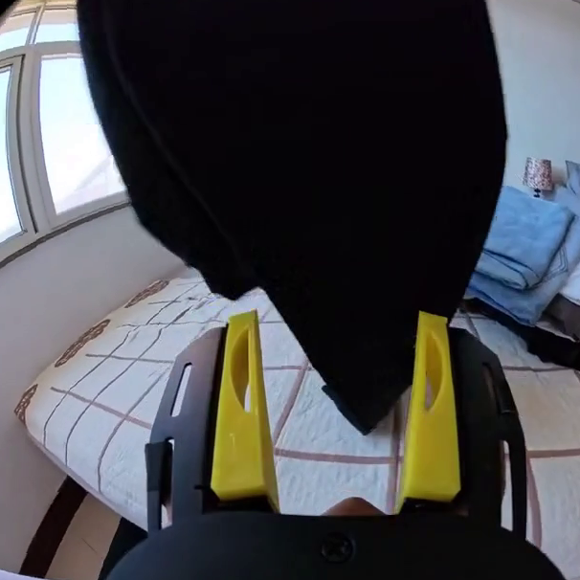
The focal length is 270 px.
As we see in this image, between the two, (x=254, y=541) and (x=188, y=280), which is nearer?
(x=254, y=541)

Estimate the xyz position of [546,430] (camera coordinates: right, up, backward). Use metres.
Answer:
(0.359, -0.182, -0.224)

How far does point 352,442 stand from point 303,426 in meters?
0.08

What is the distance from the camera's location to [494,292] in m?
0.39

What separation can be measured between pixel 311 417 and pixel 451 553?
0.39 m

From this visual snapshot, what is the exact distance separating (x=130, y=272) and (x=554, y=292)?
1741 mm

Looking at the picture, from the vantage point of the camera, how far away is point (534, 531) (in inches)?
4.91

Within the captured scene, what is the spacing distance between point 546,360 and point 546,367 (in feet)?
0.08

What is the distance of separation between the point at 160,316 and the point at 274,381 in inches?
27.33

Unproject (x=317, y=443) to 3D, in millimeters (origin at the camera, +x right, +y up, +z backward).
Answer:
(33, -219, -342)

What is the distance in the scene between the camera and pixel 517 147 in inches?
57.61

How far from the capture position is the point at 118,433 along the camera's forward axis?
0.46m

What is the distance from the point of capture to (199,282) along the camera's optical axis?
1.24 m

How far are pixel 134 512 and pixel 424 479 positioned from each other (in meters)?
0.54

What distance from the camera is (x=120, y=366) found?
724mm

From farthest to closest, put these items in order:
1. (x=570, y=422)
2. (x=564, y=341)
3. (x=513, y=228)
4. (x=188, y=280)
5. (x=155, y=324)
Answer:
1. (x=188, y=280)
2. (x=155, y=324)
3. (x=513, y=228)
4. (x=564, y=341)
5. (x=570, y=422)

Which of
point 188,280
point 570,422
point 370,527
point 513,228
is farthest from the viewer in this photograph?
point 188,280

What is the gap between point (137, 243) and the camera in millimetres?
1474

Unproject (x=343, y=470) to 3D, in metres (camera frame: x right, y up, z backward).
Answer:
(0.062, -0.233, -0.291)

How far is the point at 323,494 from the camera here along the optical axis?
26.8cm

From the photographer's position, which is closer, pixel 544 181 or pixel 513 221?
pixel 513 221

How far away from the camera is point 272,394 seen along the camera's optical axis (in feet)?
1.52

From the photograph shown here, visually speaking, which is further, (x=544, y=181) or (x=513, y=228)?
(x=544, y=181)
